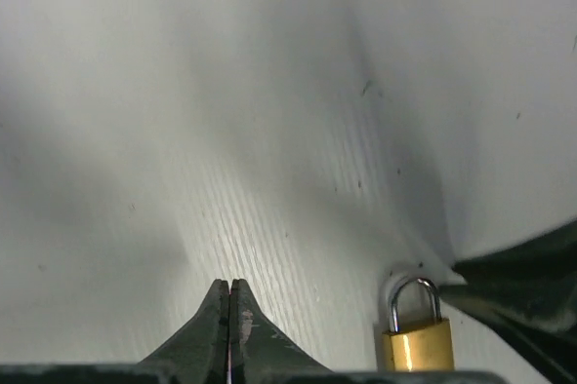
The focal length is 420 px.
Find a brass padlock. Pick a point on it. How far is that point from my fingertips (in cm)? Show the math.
Where the fingertips would meet: pixel (230, 287), depth ~ 14.9 cm
Brass padlock: pixel (417, 341), depth ~ 21.0 cm
Ahead = object depth - fingertip depth = 21.0 - 14.9 = 6.1 cm
Right of the fingertips ~ 9.2 cm
Down from the fingertips ~ 3.5 cm
Total distance = sqrt(ahead**2 + right**2 + down**2) = sqrt(6.1**2 + 9.2**2 + 3.5**2) = 11.6 cm
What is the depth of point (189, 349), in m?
0.09
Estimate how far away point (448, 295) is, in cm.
21.4
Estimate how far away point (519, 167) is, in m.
0.23
